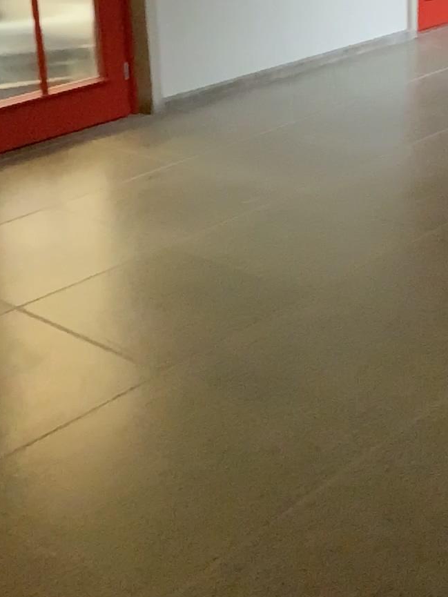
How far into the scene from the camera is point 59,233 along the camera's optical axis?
418 cm

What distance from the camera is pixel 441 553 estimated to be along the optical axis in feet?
7.78

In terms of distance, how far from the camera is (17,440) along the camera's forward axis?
2.87 m

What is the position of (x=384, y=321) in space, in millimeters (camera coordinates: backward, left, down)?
(-3387, -492, 68)

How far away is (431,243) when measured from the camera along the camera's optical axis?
3.91 m

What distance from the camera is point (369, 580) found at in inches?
91.0

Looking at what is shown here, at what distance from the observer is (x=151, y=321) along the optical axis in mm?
3464

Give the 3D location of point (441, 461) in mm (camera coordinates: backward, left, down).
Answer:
(-2687, -521, 385)

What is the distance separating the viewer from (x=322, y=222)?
4.14 metres

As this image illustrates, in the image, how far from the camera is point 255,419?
9.55 ft

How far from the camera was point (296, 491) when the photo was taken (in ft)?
8.55
